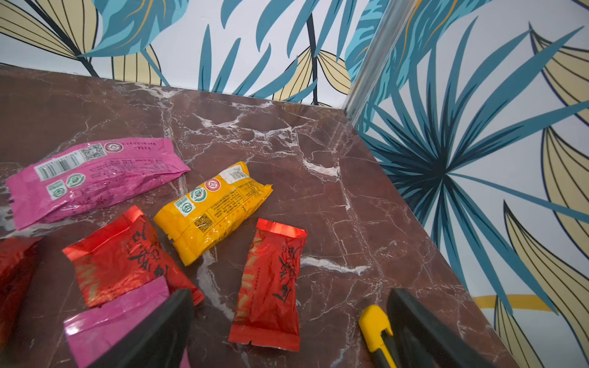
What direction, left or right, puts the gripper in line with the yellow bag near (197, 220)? left
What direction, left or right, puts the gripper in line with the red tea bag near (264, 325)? left
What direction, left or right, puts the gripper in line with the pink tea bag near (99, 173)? left
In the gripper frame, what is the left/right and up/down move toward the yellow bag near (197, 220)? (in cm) 8.6 centimeters to the left, 2.9 centimeters down
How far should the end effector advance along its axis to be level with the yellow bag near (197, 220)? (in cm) roughly 9.4 centimeters
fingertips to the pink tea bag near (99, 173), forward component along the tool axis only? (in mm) roughly 111 millimeters
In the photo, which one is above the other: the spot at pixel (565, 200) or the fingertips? the spot at pixel (565, 200)
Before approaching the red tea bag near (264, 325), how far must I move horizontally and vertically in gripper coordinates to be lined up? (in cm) 2.0 centimeters to the left, 8.1 centimeters down
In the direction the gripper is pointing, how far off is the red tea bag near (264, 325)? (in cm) roughly 3.6 centimeters
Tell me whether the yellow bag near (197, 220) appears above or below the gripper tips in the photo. above
